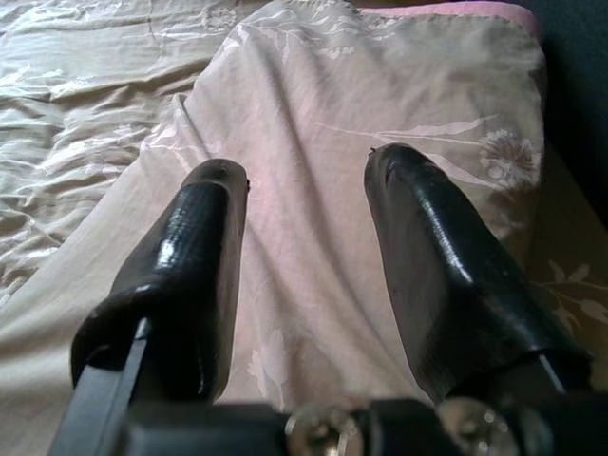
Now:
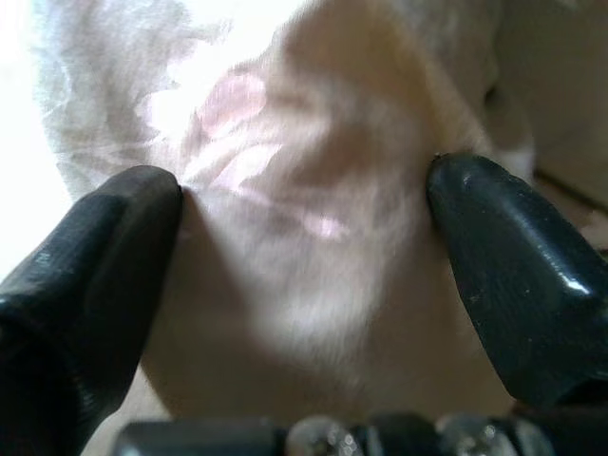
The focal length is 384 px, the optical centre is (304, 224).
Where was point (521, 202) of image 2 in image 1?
on the gripper
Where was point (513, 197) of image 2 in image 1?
on the gripper
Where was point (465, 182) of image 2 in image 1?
on the gripper
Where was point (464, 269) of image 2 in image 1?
on the gripper
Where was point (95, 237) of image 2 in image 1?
on the gripper
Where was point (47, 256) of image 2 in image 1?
on the gripper
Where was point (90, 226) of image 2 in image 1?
on the gripper
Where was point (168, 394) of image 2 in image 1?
out of view
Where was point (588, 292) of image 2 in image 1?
on the gripper
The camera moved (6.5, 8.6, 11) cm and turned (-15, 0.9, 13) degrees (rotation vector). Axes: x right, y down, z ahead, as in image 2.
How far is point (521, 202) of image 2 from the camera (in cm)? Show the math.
Match in image 1: it moves with the camera, so can't triangulate
Depth ≈ 6.7 cm
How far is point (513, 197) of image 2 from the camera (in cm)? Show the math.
Match in image 1: it moves with the camera, so can't triangulate
Depth ≈ 6.8 cm
